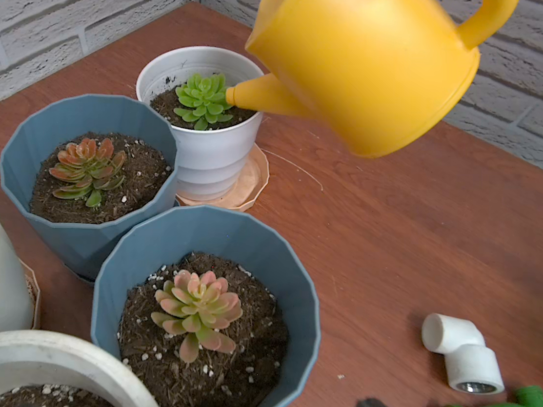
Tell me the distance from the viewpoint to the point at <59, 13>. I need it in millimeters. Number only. 472
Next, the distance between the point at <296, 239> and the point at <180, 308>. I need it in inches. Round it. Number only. 8
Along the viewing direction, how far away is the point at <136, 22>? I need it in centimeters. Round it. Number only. 62
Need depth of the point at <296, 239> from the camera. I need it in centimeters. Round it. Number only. 39
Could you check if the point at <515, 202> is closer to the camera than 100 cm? Yes
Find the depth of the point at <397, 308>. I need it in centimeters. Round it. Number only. 37
